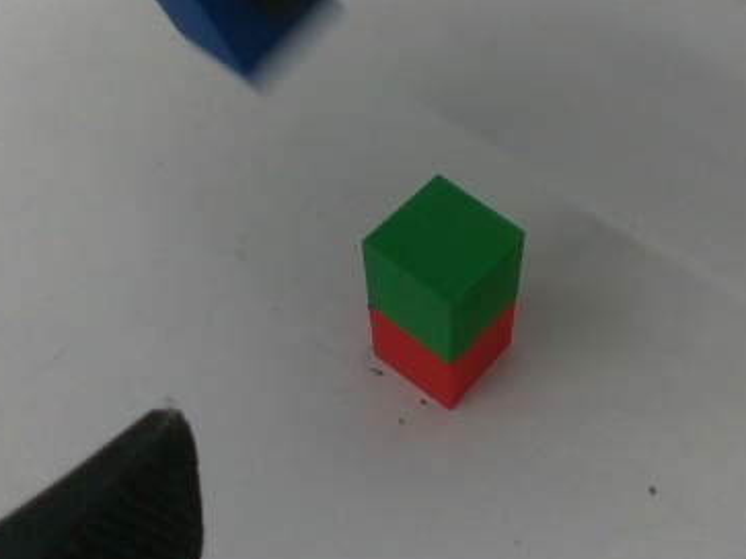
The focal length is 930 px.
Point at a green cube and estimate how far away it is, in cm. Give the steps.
Pixel: (442, 253)
Edges: (397, 323), (486, 208)
Span in pixels = √((486 - 397)² + (323 - 208)²) = 145 px
Real span ≈ 6.6 cm
Depth = focal length · real span / span in pixels = 930 · 6.6 / 145 = 42.3 cm
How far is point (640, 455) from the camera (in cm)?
44.8
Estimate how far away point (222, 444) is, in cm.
44.5
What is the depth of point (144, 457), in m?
0.101
